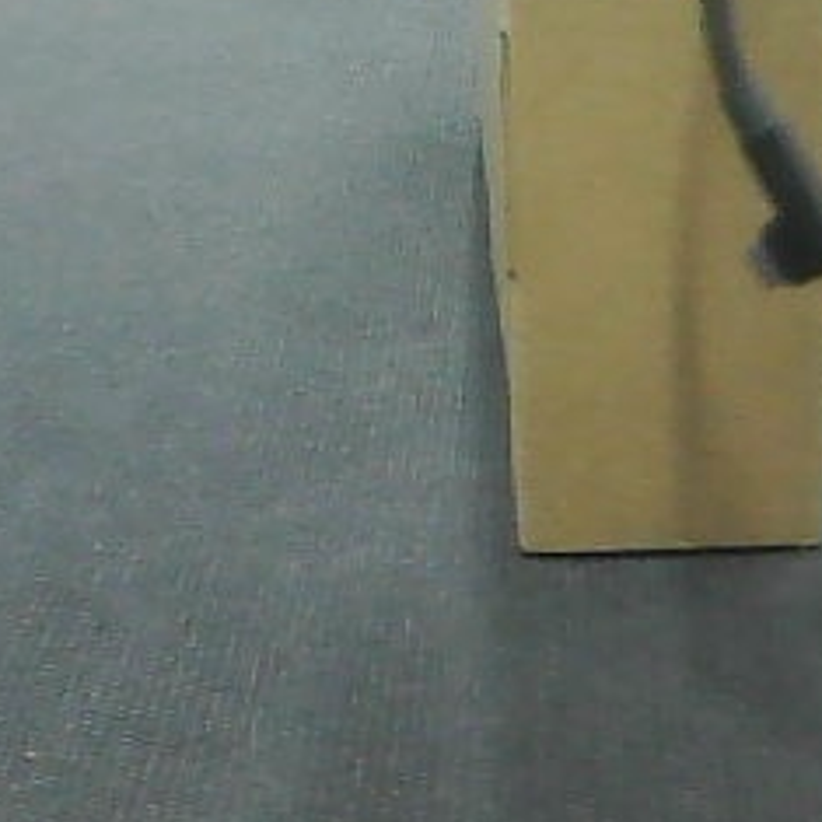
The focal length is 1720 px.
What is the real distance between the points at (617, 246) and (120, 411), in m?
0.138
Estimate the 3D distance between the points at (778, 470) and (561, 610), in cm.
4.5
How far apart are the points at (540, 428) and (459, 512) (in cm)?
4.2
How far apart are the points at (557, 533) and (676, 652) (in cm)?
2.9
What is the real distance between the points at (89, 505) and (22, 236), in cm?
13.9
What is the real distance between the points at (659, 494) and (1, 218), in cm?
23.7
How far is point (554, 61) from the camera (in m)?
0.272
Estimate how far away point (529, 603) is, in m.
0.302
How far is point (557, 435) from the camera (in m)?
0.297
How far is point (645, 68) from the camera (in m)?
0.272
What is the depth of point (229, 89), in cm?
56.5
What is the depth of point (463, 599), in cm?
30.5
